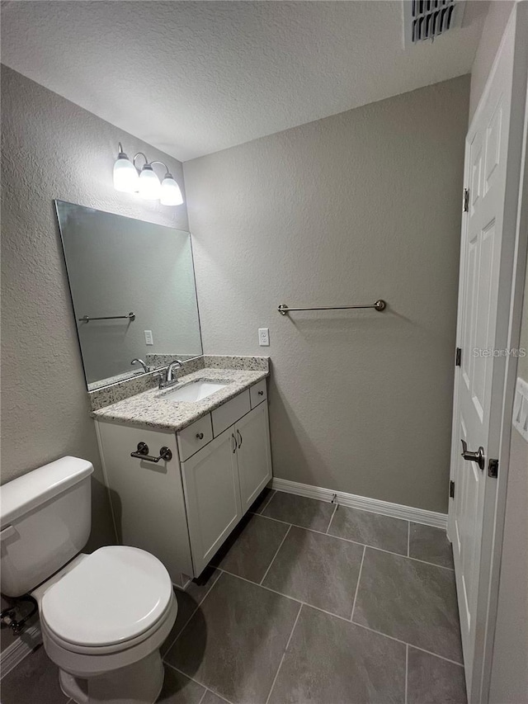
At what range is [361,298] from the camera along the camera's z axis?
1.72 metres

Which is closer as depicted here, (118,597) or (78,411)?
(118,597)

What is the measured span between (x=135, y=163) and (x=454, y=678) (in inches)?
107

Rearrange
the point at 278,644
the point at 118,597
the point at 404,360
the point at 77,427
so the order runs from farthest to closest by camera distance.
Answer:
the point at 404,360 > the point at 77,427 > the point at 278,644 > the point at 118,597

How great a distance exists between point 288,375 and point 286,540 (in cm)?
95

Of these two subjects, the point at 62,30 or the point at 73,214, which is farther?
the point at 73,214

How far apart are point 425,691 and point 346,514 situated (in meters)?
0.87

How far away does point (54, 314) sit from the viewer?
1338 mm

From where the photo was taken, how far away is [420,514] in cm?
179

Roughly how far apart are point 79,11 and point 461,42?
1377mm

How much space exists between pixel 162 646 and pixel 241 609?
0.34 meters

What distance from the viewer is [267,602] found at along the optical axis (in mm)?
1391

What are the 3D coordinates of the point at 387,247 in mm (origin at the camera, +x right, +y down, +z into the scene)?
(660, -561, 1626)

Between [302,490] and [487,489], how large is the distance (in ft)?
4.82

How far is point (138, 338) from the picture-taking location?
5.92 feet

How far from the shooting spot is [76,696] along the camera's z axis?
108 centimetres

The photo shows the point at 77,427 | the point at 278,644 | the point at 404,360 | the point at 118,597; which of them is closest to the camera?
the point at 118,597

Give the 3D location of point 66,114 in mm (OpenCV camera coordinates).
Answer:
(-886, -1065, 1362)

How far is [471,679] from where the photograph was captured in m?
0.94

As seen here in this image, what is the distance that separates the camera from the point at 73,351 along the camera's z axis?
1.42 m

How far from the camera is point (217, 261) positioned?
2059mm

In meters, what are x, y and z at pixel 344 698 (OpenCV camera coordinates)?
(0.28, 1.19, 1.04)

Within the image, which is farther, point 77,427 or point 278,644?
point 77,427
